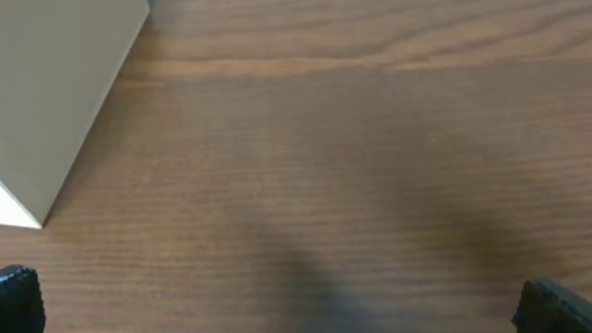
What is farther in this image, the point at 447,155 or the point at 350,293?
the point at 447,155

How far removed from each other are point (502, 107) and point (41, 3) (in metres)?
0.250

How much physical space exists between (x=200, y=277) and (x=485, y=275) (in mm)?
127

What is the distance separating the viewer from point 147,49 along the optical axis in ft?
1.114

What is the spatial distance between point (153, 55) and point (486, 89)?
8.33 inches

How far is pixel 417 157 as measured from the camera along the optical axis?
0.268 m

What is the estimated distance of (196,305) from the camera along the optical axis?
0.752ft

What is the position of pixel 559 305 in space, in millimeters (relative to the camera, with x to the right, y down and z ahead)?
(43, 23, 87)

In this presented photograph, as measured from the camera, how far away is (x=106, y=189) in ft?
0.889

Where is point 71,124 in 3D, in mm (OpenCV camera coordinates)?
(-126, -24, 278)

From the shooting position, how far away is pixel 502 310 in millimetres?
218

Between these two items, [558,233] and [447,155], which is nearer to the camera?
[558,233]

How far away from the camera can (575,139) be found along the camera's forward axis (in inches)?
10.49

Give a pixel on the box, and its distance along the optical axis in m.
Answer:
[14,97], 0.229 m

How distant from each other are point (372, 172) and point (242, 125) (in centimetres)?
7.9

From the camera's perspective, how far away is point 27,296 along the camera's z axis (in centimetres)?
9.3

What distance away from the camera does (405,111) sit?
287 mm

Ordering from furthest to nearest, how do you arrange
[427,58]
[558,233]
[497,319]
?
[427,58]
[558,233]
[497,319]
